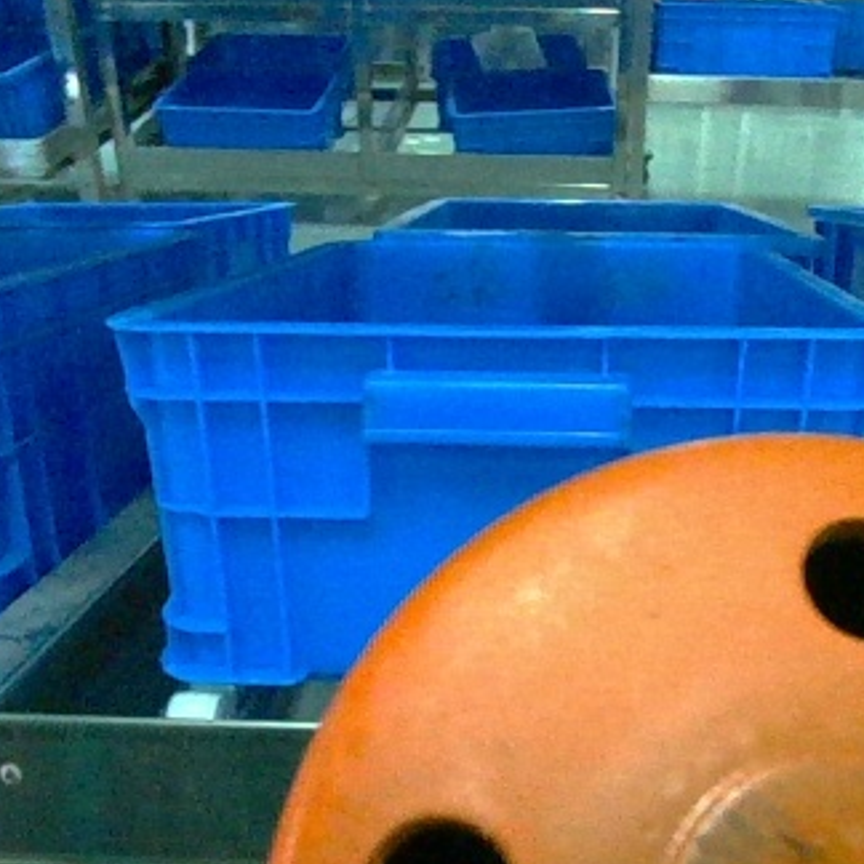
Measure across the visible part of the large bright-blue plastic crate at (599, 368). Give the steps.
True size: about 33.3 cm
Edges: (163, 516), (835, 289)
Apparent size = sqrt((835 - 163)^2 + (516 - 289)^2) = 709 px
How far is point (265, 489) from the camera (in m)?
0.44
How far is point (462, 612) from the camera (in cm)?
7.8
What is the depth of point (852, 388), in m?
0.42
